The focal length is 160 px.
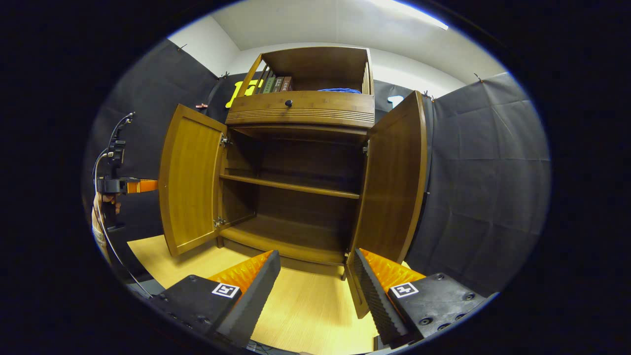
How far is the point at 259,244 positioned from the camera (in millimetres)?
553

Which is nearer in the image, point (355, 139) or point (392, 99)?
point (355, 139)

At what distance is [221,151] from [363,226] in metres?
0.579

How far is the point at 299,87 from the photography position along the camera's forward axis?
2.731 feet

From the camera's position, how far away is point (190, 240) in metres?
0.372

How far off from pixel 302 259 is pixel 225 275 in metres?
0.508

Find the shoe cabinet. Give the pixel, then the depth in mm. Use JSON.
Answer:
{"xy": [300, 163], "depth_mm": 838}

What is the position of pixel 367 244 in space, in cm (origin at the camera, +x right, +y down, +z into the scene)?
(12.7, 18.0, 35.7)

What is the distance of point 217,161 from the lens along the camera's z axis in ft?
1.669

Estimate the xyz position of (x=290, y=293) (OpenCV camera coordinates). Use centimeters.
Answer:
(-8.6, 41.1, 39.0)

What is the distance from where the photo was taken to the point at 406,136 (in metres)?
0.228

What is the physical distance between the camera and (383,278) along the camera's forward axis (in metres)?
0.083

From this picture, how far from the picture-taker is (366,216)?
1.355 ft

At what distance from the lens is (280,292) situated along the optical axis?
38.5cm

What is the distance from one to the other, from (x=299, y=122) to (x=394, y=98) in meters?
0.941

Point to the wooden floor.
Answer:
[305, 305]

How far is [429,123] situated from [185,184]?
1.474 meters

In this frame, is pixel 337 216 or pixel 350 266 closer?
pixel 350 266

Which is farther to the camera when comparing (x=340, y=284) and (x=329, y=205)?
(x=329, y=205)
